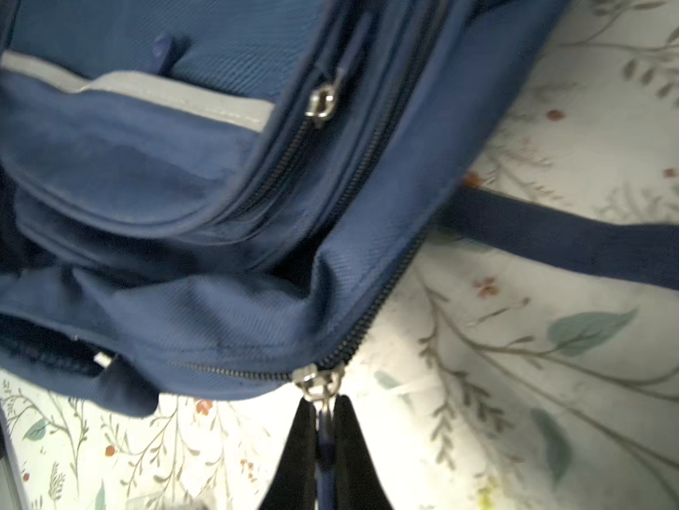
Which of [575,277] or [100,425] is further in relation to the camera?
[100,425]

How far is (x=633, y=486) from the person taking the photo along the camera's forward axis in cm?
11.1

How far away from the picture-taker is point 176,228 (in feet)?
0.337

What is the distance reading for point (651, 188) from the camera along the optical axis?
0.397 feet

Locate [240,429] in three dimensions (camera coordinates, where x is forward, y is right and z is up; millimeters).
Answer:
(171, -59, -97)

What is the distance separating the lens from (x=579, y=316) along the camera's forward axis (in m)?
0.124

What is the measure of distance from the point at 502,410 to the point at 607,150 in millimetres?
115

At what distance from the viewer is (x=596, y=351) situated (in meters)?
0.120

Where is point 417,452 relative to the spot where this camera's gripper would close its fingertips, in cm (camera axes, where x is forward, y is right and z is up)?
(4.2, 4.1, -3.8)

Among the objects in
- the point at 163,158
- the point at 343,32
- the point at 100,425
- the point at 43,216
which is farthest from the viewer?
the point at 100,425

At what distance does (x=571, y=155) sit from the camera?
0.434 feet

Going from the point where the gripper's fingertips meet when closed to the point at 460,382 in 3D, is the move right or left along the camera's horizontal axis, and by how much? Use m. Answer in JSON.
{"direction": "right", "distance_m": 0.060}

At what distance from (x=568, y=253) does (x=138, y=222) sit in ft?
0.578

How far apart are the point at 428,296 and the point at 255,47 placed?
123mm

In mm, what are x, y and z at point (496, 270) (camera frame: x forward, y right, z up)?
(136, 73, -7)

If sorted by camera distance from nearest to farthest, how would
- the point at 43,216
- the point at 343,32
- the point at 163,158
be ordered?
the point at 343,32 → the point at 163,158 → the point at 43,216

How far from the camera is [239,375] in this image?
10.6 cm

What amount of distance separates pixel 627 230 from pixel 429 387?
0.103 meters

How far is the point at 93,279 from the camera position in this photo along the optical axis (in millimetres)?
118

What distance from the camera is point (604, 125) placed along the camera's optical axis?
13.0 centimetres

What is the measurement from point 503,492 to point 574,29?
0.200 m

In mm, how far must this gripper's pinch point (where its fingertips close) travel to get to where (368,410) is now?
61

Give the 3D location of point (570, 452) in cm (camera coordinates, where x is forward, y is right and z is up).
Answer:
(11.8, 9.1, -7.3)

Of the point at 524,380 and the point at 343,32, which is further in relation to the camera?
the point at 524,380

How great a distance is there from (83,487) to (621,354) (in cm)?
33.7

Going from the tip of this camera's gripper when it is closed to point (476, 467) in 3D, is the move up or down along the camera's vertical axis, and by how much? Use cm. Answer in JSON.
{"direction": "down", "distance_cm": 3.8}

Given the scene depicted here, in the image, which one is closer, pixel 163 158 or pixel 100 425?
pixel 163 158
